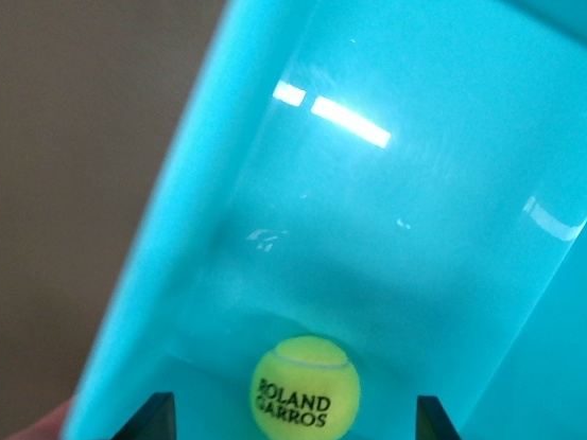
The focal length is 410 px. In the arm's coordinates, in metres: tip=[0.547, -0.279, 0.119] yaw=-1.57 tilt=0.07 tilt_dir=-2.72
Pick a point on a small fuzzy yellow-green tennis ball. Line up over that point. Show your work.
Small fuzzy yellow-green tennis ball: pixel (306, 391)
Going straight down, the gripper lands at: (303, 312)
Gap right in the picture ≈ 0.002 m
Gap up in the picture ≈ -0.029 m
Picture right, in the arm's axes = (cos(yaw), sin(yaw)) = (cos(-1.57), sin(-1.57)) = (0.001, -1.000)
Picture up, in the arm's axes = (-sin(yaw), cos(yaw)) = (1.000, 0.001)
Move = gap right * picture right + gap up * picture up = 0.002 * (0.001, -1.000) + (-0.029) * (1.000, 0.001) = (-0.029, -0.002) m
Goal = tip + move = (0.547, -0.279) + (-0.029, -0.002) = (0.518, -0.281) m
Length of the move = sqrt((-0.029)^2 + (-0.002)^2) = 0.029 m
Lined up to begin with (within 0.02 m)? 0.029 >= 0.02, so no
